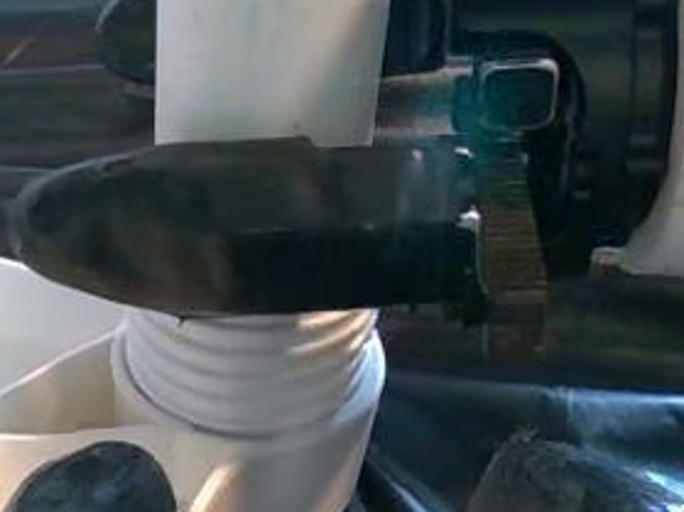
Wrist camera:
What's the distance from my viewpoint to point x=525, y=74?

around 14.6 cm

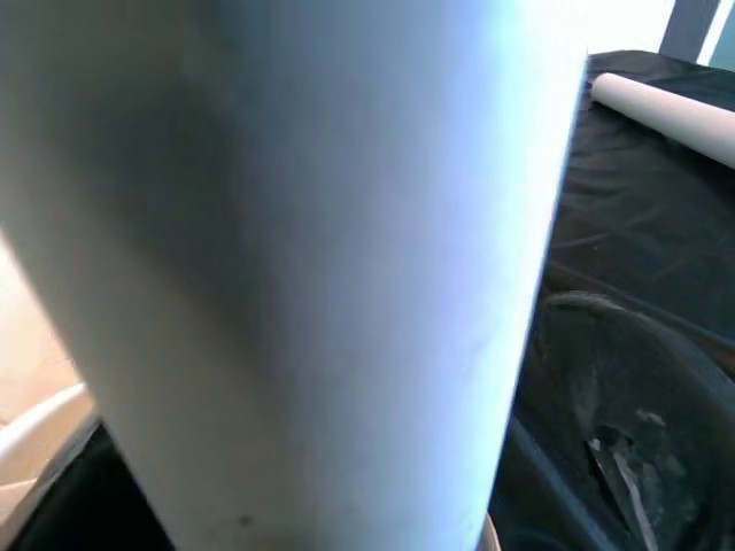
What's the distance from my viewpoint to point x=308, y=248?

around 2.8 cm

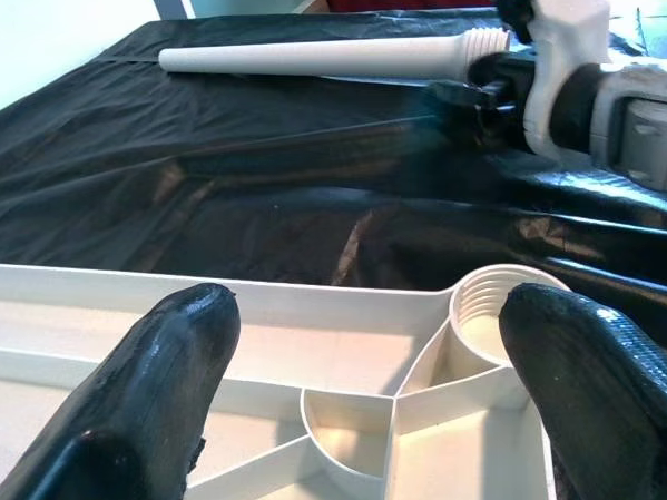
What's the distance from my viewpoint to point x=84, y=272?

around 25.0 cm

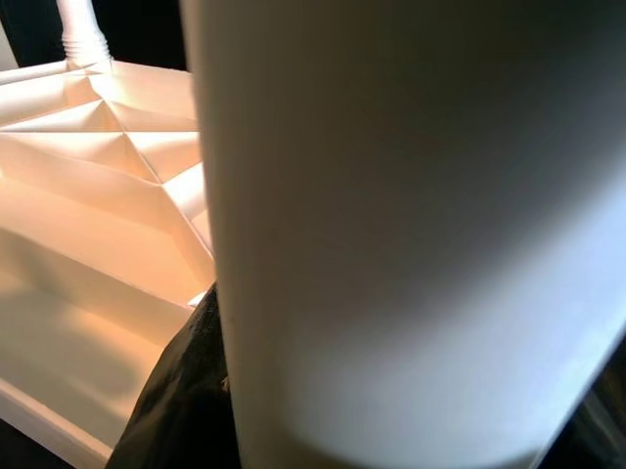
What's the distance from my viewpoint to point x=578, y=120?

around 4.1 cm

